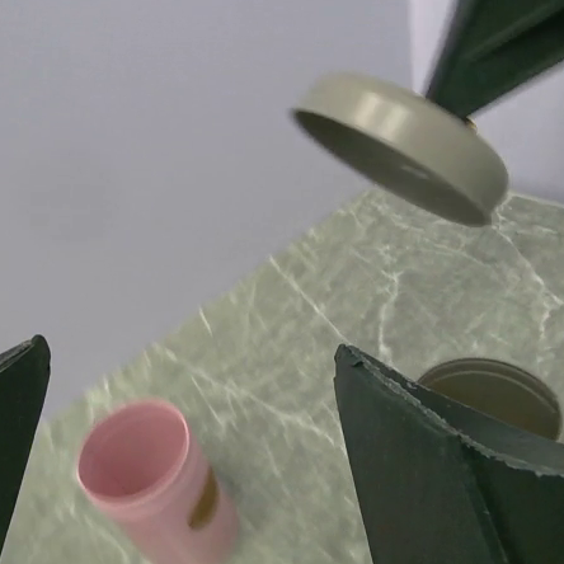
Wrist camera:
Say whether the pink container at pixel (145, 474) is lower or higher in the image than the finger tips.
The pink container at pixel (145, 474) is lower in the image.

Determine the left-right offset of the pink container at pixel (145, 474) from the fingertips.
The arm's lateral step to align the jaws with the pink container is 0.063 m to the left.

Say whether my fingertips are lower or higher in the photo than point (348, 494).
In the photo, the fingertips appear higher than point (348, 494).

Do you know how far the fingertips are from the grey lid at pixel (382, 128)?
The gap between the jaw tips and the grey lid at pixel (382, 128) is about 0.128 m.

